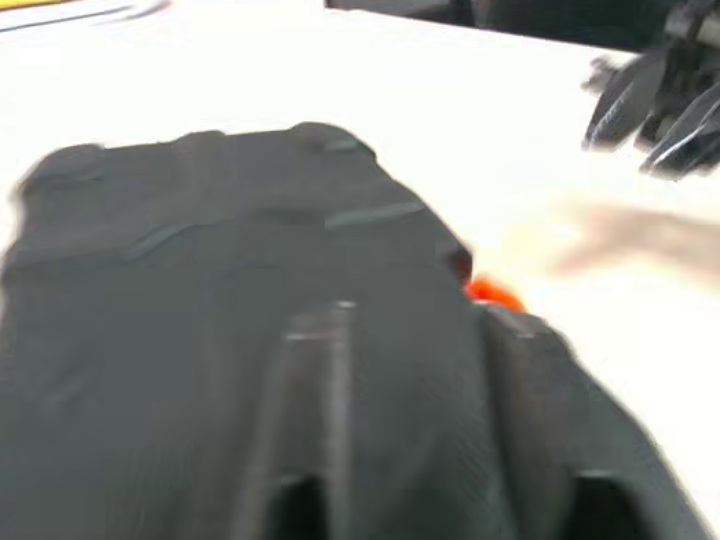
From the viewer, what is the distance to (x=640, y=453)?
6.4 centimetres

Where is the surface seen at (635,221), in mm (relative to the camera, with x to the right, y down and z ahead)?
(147, -26, 288)

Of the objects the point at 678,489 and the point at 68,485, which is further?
the point at 68,485

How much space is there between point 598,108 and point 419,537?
0.568 ft

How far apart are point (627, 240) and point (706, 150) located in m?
0.093

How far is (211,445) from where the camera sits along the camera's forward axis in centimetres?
8.6

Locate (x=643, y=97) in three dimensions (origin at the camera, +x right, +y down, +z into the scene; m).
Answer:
(0.107, -0.065, 0.203)

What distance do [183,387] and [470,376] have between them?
0.050 m

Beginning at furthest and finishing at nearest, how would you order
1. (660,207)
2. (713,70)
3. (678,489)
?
(660,207) → (713,70) → (678,489)

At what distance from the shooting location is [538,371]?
8.1 centimetres

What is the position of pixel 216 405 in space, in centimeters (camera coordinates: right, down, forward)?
(-2.4, 2.3, 9.2)

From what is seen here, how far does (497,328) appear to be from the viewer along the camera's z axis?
9.6cm

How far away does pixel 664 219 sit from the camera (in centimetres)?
29.1

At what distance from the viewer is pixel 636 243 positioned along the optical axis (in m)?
0.270

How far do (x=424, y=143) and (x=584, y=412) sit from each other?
30.4 centimetres

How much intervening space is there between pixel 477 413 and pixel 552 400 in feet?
0.051

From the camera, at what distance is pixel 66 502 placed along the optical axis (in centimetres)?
8.0

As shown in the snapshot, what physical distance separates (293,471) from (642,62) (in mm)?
211

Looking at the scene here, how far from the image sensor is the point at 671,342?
21.5cm

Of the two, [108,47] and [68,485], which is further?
[108,47]

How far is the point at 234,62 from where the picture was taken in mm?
478

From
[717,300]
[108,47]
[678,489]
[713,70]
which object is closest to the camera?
[678,489]

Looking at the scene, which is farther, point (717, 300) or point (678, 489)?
point (717, 300)
